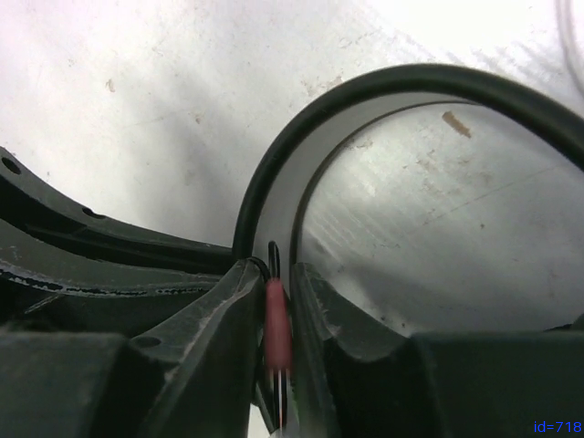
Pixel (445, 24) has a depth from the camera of 14 cm.
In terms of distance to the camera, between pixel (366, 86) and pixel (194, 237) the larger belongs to pixel (194, 237).
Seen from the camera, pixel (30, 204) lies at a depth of 13 cm.
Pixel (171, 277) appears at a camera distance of 14 cm.
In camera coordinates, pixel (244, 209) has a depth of 16 cm.
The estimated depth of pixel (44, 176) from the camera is 29 cm.
